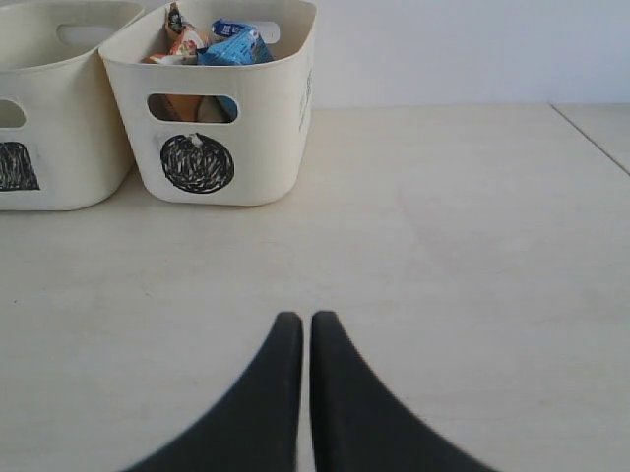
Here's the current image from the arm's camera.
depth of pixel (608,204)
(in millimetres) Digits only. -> 476
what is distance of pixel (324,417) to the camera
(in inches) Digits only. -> 3.1
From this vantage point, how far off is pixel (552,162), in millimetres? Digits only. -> 545
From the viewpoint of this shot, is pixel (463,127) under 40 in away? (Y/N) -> Y.
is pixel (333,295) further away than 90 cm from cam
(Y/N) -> N.
